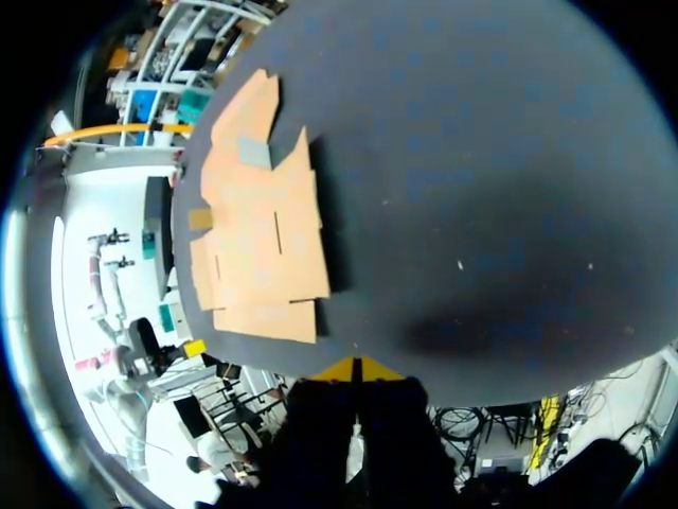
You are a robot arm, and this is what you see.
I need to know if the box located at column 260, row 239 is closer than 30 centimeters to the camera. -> yes
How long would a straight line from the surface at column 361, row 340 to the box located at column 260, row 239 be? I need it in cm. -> Roughly 15.8 centimeters.
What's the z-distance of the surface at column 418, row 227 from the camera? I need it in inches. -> Somewhere near 5.2 inches.
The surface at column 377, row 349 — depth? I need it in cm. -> It's roughly 16.3 centimeters from the lens.
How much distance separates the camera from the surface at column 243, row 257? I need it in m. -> Depth: 0.262 meters.
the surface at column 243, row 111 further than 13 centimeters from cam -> yes
